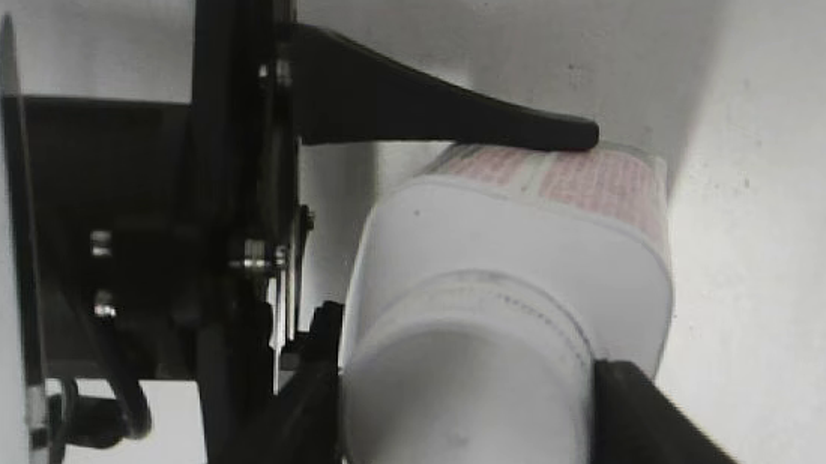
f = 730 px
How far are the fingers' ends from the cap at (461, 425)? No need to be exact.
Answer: The cap at (461, 425) is 1 cm away.
